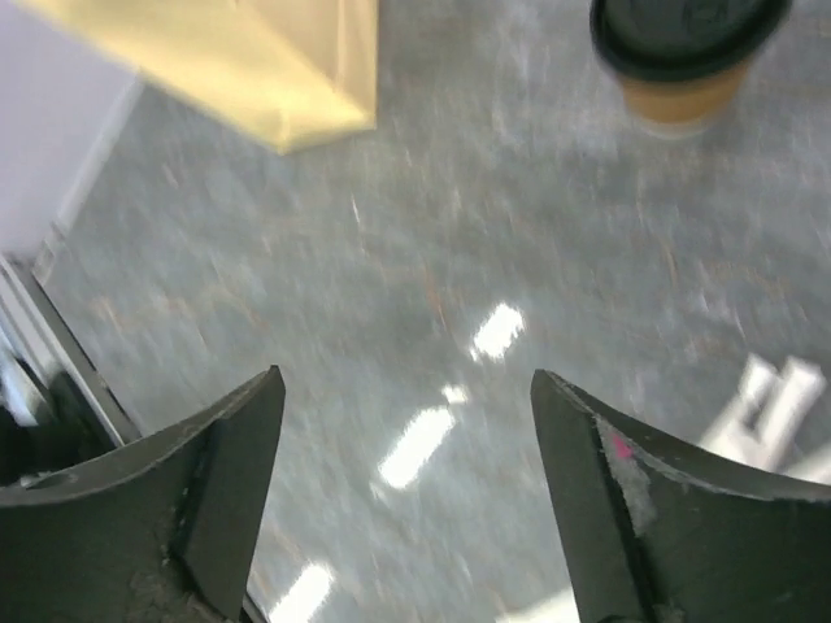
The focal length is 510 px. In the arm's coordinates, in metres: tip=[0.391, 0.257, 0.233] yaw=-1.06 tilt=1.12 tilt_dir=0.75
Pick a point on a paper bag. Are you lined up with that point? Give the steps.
Paper bag: at (283, 68)
Going straight down, the gripper lands at: (552, 398)
Gap right in the picture ≈ -0.152 m
Gap up in the picture ≈ 0.232 m
Picture right, in the arm's axes = (cos(yaw), sin(yaw)) = (cos(-1.06), sin(-1.06)) = (0.489, -0.872)
Picture up, in the arm's axes = (-sin(yaw), cos(yaw)) = (0.872, 0.489)
Move = gap right * picture right + gap up * picture up = -0.152 * (0.489, -0.872) + 0.232 * (0.872, 0.489) = (0.128, 0.246) m
New position = tip + move = (0.391, 0.257) + (0.128, 0.246) = (0.519, 0.503) m
Distance to move = sqrt(0.128^2 + 0.246^2) = 0.277 m
Lined up (within 0.02 m)? 0.277 >= 0.02, so no
